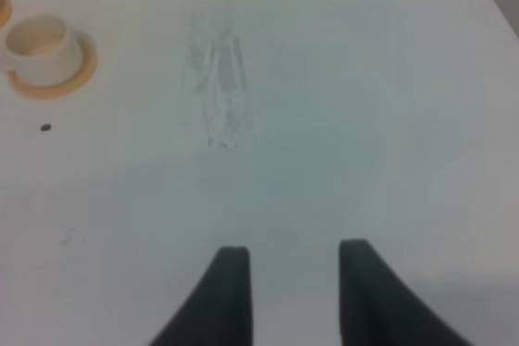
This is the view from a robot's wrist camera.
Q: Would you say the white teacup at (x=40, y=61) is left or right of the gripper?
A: Left
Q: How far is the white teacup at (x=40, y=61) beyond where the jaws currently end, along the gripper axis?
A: About 329 mm
